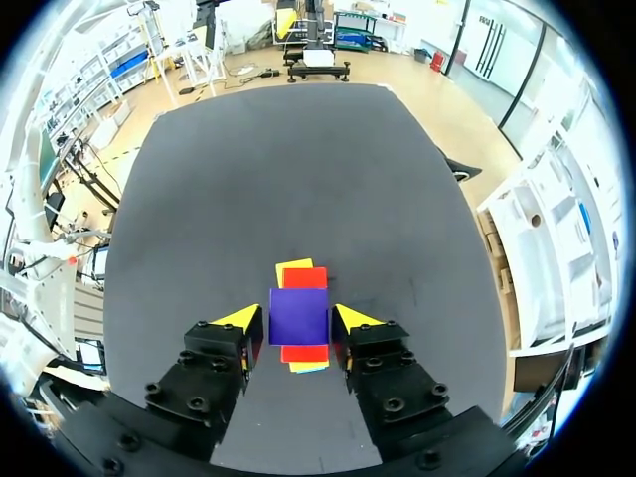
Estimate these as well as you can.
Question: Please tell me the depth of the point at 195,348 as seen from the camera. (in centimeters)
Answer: Depth: 6.2 centimeters.

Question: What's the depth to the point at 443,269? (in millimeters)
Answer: Approximately 256 millimeters.

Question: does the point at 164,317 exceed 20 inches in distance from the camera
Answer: no

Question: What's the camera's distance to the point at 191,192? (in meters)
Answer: It's about 0.310 meters away.

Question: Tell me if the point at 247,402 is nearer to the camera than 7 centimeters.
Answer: no

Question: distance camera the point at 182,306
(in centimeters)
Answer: Somewhere near 23.4 centimeters.

